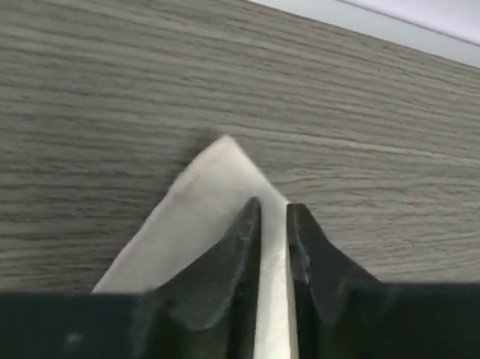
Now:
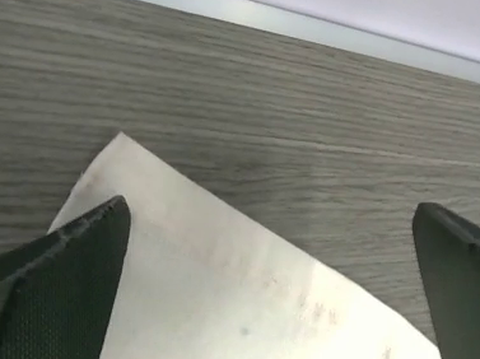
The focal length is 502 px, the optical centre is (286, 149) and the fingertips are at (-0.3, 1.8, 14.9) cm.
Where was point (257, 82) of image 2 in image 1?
[289, 72]
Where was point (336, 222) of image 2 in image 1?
[368, 227]
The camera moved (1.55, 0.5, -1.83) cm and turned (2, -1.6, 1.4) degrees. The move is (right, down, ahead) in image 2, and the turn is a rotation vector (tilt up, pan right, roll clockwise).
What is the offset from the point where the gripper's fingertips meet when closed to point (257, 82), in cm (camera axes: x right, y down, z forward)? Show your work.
Match in image 1: (289, 72)
Lens distortion: small
With the camera's turn undone = (289, 72) rotated by (-2, 1.6, -1.4) degrees = (301, 90)
Disparity in x = 301 - 257 = 44 px
Pixels from centre = 301 - 286 = 15 px
Depth = (focal length * move right - pixels from centre * move ahead) / disparity = (502 * 1.55 - 15 * (-1.83)) / 44 = (778.1 - (-27.45)) / 44 = 805.55 / 44 = 18.3 cm
Right of the camera = (x - centre x) * depth / focal length = (257 - 286) * 18.3 / 502 = -1.1 cm
Down from the camera = (y - centre y) * depth / focal length = (82 - 149) * 18.3 / 502 = -2.4 cm
From the fingertips = (right, down, depth) - fingertips = (-1.1, -2.4, 18.3) - (-0.3, 1.8, 14.9) = (-0.8, -4.2, 3.4) cm
Is that point where the fingertips would close? no
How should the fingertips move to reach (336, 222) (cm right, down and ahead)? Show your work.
Match in image 1: (368, 227)
Lens distortion: small
With the camera's turn undone = (368, 227) rotated by (-2, 1.6, -1.4) degrees = (385, 243)
Disparity in x = 385 - 336 = 49 px
Pixels from centre = 385 - 286 = 99 px
Depth = (focal length * move right - pixels from centre * move ahead) / disparity = (502 * 1.55 - 99 * (-1.83)) / 49 = (778.1 - (-181.17)) / 49 = 959.27 / 49 = 19.6 cm
Right of the camera = (x - centre x) * depth / focal length = (336 - 286) * 19.6 / 502 = 2.0 cm
Down from the camera = (y - centre y) * depth / focal length = (222 - 149) * 19.6 / 502 = 2.9 cm
From the fingertips = (right, down, depth) - fingertips = (2.0, 2.9, 19.6) - (-0.3, 1.8, 14.9) = (2.3, 1.1, 4.7) cm
Is that point where the fingertips would close? no
